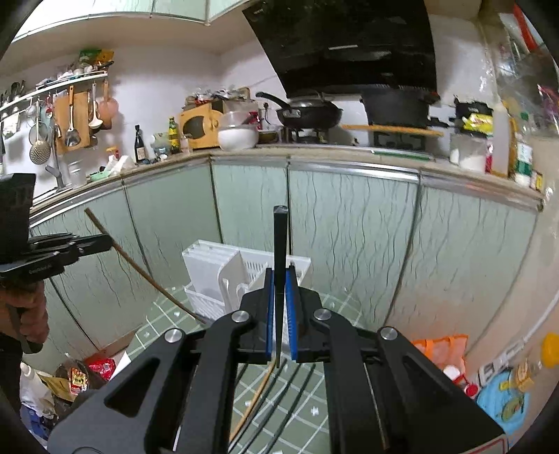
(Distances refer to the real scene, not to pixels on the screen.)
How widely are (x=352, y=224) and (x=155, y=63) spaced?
63.29 inches

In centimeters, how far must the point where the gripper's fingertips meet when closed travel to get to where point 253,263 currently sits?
27.7

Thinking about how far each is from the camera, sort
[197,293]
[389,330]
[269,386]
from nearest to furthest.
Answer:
[389,330] → [269,386] → [197,293]

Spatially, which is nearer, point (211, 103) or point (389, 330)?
point (389, 330)

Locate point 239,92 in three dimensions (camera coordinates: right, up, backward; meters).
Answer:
(-0.245, 0.835, -1.173)

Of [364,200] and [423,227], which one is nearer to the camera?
[423,227]

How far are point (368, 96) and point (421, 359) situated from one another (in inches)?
36.38

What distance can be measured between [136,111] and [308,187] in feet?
4.033

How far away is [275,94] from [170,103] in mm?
748

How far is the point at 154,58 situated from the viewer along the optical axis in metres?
0.984

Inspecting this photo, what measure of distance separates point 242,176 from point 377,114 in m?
0.619

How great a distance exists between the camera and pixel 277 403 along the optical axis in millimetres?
267

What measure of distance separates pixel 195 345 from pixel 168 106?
1614 millimetres

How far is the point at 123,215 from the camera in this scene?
69.8 centimetres

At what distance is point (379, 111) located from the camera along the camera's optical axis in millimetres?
681

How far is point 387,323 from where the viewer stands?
685 mm

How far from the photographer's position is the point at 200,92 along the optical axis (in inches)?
46.61

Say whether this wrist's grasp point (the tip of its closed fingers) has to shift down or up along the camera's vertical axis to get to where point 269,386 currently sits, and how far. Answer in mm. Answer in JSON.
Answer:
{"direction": "down", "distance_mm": 253}

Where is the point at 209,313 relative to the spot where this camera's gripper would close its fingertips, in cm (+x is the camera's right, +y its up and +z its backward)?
(-14.2, -15.2, -27.4)

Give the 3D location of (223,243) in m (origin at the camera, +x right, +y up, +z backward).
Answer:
(-0.306, -0.114, -1.182)

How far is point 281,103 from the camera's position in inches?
30.27

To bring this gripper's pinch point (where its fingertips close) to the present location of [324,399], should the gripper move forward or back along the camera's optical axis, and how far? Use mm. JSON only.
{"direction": "forward", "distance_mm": 139}

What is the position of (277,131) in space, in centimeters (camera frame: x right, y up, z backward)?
(0.0, 51.0, -112.9)

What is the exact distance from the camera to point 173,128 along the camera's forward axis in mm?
1268

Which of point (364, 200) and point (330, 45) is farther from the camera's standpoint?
point (330, 45)

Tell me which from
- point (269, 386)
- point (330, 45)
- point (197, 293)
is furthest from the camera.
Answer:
point (330, 45)

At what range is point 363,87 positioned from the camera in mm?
905
